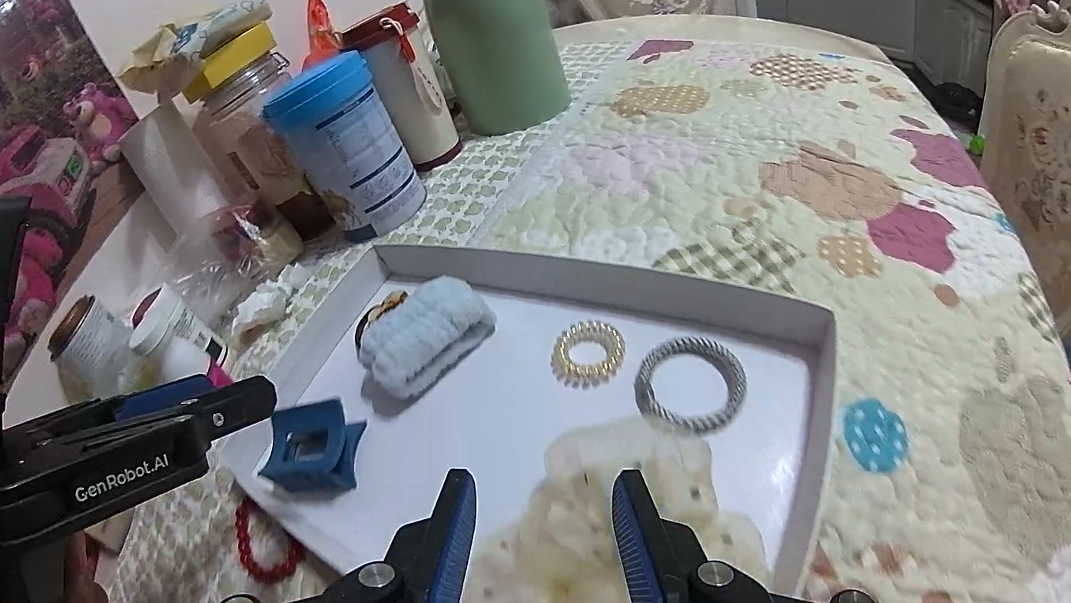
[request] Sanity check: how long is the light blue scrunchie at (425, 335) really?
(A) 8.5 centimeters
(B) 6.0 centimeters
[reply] A
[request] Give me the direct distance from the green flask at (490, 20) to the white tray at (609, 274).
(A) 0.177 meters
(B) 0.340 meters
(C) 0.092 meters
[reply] B
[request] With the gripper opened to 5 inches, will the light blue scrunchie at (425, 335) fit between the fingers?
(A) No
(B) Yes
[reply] B
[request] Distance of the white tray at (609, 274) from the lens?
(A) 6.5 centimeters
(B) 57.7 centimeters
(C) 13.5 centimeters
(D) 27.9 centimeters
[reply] D
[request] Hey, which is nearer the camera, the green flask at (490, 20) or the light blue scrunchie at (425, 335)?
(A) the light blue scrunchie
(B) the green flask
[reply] A
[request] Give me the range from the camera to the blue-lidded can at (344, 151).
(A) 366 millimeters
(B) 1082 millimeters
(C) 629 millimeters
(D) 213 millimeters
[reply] A
